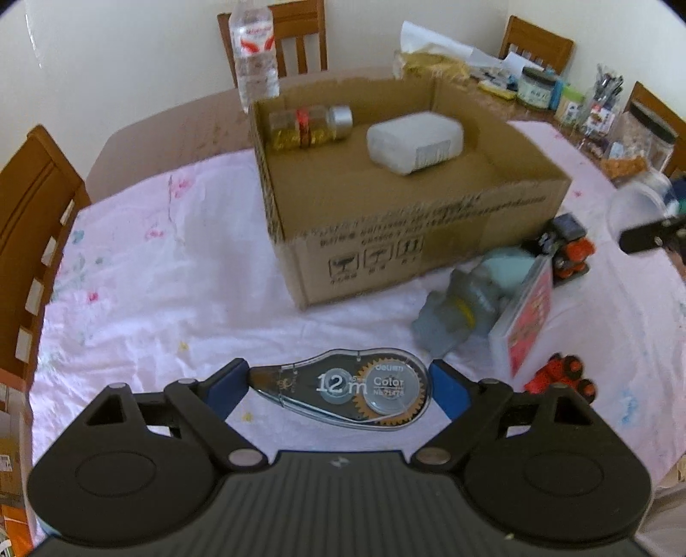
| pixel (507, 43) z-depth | 103 centimetres |
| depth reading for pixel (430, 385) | 14 centimetres |
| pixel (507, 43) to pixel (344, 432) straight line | 171 centimetres |
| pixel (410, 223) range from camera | 20 centimetres |
